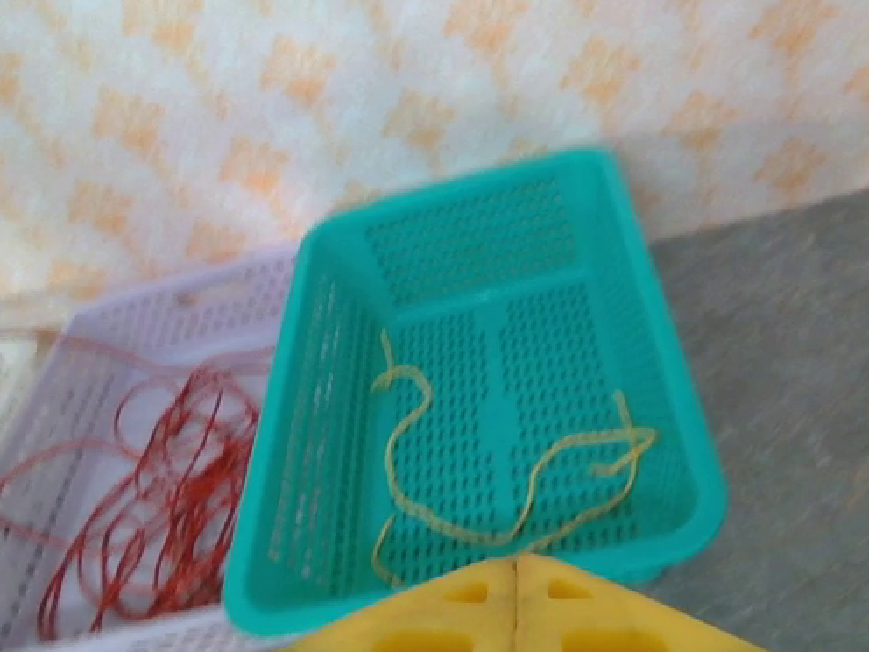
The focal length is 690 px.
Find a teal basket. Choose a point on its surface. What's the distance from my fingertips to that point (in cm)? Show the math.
Where the fingertips would meet: at (523, 590), depth ≈ 9.3 cm
Teal basket: at (507, 277), depth ≈ 60.4 cm
Ahead = object depth - fingertip depth = 60.4 - 9.3 = 51.1 cm
Right of the fingertips ≈ -1.2 cm
Down from the fingertips ≈ -8.3 cm
Total distance = √(ahead² + right² + down²) = √(51.1² + (-1.2)² + (-8.3)²) = 51.8 cm
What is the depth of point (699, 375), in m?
0.499
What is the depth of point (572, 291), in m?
0.586
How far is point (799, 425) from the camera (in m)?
0.452
